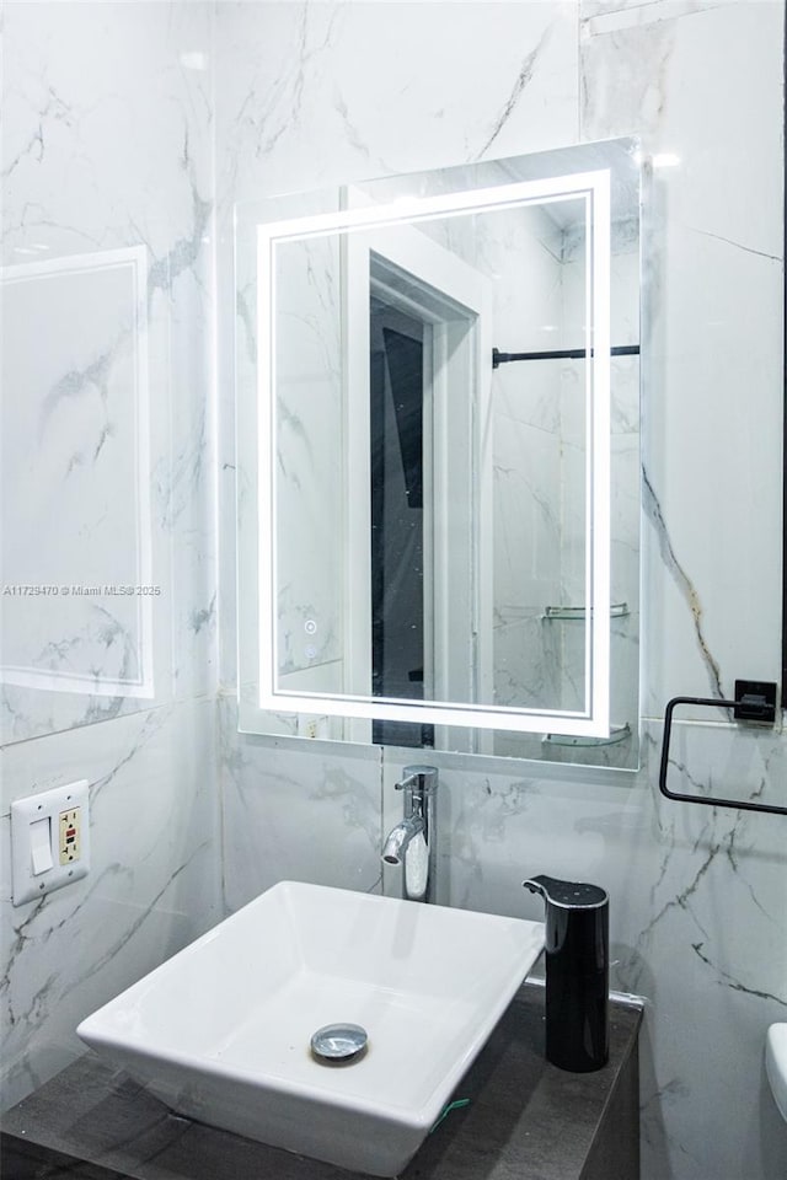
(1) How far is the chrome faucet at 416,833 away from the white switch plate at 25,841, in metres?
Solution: approximately 0.42 m
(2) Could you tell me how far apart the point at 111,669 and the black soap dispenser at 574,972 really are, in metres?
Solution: approximately 0.60 m
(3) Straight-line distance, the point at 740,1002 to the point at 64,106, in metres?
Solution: approximately 1.19 m
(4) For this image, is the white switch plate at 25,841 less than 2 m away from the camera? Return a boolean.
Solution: true
